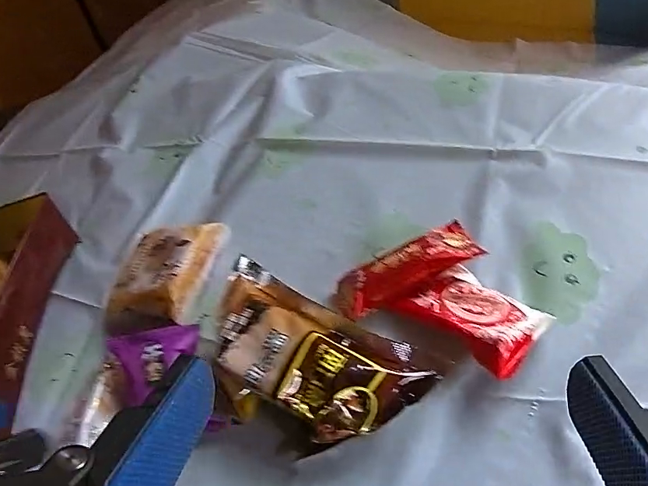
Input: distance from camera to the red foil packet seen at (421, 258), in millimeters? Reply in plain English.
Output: The camera is separated from the red foil packet seen at (421, 258) by 243 mm.
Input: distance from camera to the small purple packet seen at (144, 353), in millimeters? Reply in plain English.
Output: The camera is separated from the small purple packet seen at (144, 353) by 220 mm.
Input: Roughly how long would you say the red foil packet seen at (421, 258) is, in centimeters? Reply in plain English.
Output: In the real world, the longest dimension of the red foil packet seen at (421, 258) is about 7.9 cm.
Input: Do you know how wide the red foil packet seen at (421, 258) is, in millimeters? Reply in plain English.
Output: To fit around the red foil packet seen at (421, 258), the fingers should spread 25 mm.
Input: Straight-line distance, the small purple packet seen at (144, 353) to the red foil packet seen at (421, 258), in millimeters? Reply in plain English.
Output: The small purple packet seen at (144, 353) and the red foil packet seen at (421, 258) sit about 154 mm from each other.
